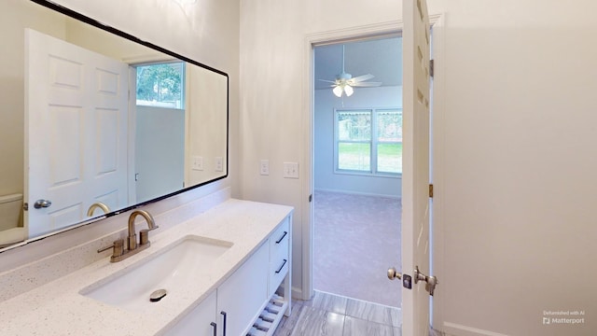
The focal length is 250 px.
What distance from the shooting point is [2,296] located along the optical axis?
2.51 feet

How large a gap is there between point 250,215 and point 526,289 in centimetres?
180

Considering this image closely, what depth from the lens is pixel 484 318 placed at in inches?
63.7

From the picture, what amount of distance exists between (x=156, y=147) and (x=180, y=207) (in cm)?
39

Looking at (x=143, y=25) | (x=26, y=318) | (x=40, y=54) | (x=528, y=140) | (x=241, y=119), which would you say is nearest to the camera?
(x=26, y=318)

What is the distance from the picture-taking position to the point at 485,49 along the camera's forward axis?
1.52 metres

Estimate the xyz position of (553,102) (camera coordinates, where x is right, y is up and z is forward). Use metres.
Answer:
(1.48, 0.38, 1.43)

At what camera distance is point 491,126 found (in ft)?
5.04

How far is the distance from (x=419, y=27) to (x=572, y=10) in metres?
1.21

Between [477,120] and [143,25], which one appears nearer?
[143,25]

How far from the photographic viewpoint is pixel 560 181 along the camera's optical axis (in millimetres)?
1441

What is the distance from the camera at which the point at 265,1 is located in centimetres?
201

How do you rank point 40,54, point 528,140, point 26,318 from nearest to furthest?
point 26,318, point 40,54, point 528,140

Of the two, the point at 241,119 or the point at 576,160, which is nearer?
the point at 576,160

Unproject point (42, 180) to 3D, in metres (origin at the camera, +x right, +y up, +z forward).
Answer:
(-0.90, -0.04, 0.86)

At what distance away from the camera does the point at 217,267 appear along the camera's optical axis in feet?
3.34

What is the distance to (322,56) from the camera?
4.32m

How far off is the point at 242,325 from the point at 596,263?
1992mm

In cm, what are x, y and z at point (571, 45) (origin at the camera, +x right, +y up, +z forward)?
(154, 69, 139)

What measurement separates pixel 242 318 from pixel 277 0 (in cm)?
221

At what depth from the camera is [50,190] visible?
884mm

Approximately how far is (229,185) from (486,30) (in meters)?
2.05
